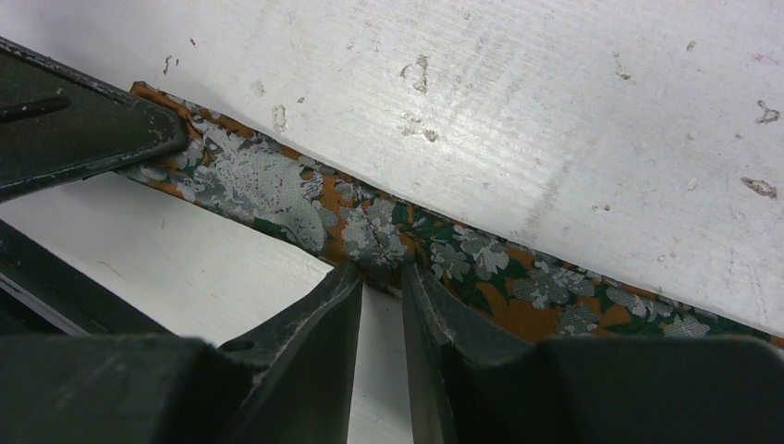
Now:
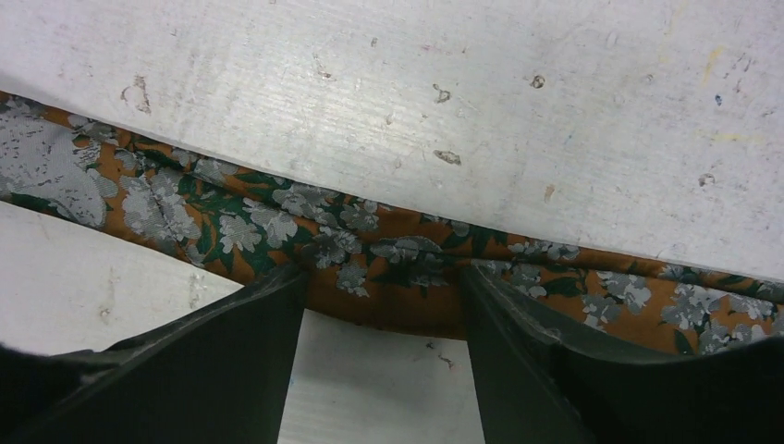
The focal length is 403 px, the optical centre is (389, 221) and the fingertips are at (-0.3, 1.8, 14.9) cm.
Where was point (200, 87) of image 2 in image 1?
[482, 73]
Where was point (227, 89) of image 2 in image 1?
[511, 78]
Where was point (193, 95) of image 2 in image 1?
[474, 80]
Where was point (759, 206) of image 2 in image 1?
out of view
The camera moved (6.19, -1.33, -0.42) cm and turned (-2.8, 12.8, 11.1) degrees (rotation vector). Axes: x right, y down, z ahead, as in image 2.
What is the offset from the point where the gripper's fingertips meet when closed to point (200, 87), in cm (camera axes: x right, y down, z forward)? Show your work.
In image 1: (482, 73)
Lens distortion: small
Corrected for the turn = (482, 73) rotated by (2.8, -12.8, -11.1) degrees = (360, 47)
Parallax in x = 360 - 200 = 160 px
Pixels from centre = 360 - 389 = -29 px
Depth = (focal length * move right - pixels from centre * move ahead) / parallax = (403 * 6.19 - (-29) * (-0.42)) / 160 = (2494.57 - 12.18) / 160 = 2482.39 / 160 = 15.5 cm
Right of the camera = (x - centre x) * depth / focal length = (200 - 389) * 15.5 / 403 = -7.3 cm
Down from the camera = (y - centre y) * depth / focal length = (87 - 221) * 15.5 / 403 = -5.2 cm
Offset = (right, down, depth) - fingertips = (-7.3, -5.2, 15.5) - (-0.3, 1.8, 14.9) = (-7.0, -7.0, 0.6) cm
Is that point where the fingertips would close? no
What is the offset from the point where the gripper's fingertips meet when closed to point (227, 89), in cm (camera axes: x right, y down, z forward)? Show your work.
In image 1: (511, 78)
Lens distortion: small
Corrected for the turn = (511, 78) rotated by (2.8, -12.8, -11.1) degrees = (389, 49)
Parallax in x = 389 - 227 = 162 px
Pixels from centre = 389 - 389 = 0 px
Depth = (focal length * move right - pixels from centre * move ahead) / parallax = (403 * 6.19 - 0 * (-0.42)) / 162 = (2494.57 - 0) / 162 = 2494.57 / 162 = 15.4 cm
Right of the camera = (x - centre x) * depth / focal length = (227 - 389) * 15.4 / 403 = -6.2 cm
Down from the camera = (y - centre y) * depth / focal length = (89 - 221) * 15.4 / 403 = -5.0 cm
Offset = (right, down, depth) - fingertips = (-6.2, -5.0, 15.4) - (-0.3, 1.8, 14.9) = (-5.9, -6.8, 0.5) cm
Is that point where the fingertips would close? no
